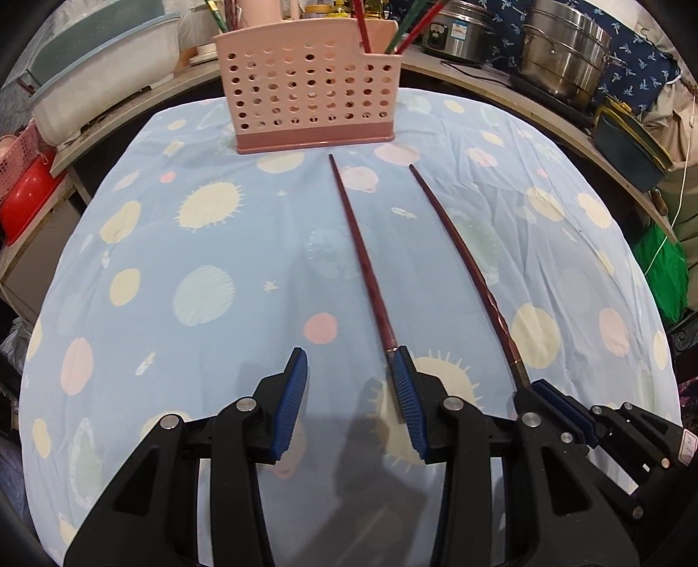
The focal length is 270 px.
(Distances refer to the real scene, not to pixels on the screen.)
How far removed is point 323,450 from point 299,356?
52 millimetres

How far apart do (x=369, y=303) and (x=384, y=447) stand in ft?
0.279

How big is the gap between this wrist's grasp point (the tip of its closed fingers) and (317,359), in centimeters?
2.3

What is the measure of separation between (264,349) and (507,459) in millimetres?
132

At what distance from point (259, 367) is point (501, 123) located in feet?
1.561

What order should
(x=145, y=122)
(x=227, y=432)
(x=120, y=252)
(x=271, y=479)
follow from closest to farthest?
(x=227, y=432), (x=271, y=479), (x=120, y=252), (x=145, y=122)

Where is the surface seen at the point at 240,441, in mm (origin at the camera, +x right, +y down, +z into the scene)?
(-30, 44, 61)

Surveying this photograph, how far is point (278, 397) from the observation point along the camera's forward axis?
8.3 centimetres

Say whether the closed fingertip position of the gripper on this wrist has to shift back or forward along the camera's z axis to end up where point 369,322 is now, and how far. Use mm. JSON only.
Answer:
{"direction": "forward", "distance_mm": 27}

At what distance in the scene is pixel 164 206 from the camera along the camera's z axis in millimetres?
211

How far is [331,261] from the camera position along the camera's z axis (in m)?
0.181

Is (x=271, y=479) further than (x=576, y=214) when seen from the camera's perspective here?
No

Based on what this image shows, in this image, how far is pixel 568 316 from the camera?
0.159 metres

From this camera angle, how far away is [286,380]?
0.307 ft

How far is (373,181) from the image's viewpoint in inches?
9.09

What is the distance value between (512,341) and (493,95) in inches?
23.26

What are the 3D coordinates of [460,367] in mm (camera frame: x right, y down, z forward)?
(65, 49, 143)

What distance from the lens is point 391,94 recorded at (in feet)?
0.764

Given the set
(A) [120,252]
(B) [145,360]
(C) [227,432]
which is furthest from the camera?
(A) [120,252]

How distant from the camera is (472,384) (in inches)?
5.38

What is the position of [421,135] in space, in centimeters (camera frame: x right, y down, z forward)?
(8.9, -18.3, 28.8)

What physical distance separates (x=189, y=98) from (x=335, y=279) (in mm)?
566

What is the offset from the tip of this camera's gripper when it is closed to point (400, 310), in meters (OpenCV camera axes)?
(0.032, -0.018, 0.031)

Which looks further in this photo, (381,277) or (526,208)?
(526,208)

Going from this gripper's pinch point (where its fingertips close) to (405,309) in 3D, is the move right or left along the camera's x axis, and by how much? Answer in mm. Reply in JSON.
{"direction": "right", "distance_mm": 35}

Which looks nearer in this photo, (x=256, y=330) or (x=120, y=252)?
(x=256, y=330)

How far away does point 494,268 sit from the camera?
182mm
